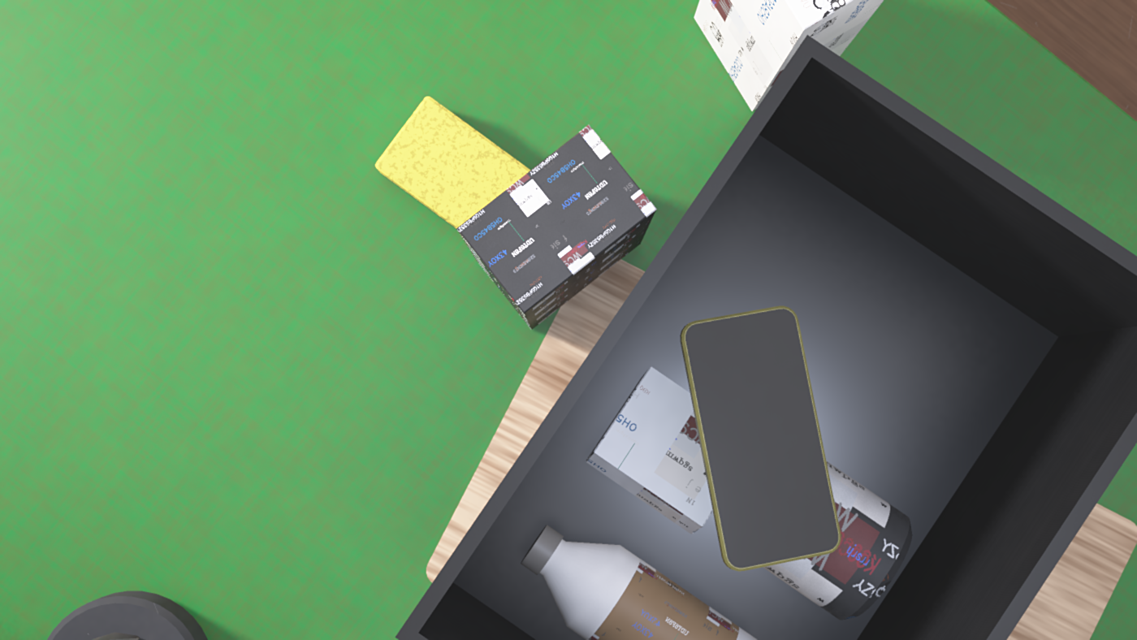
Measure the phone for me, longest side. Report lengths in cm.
15.3 centimetres
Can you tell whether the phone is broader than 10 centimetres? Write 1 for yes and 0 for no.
0
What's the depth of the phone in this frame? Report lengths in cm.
87.9 centimetres
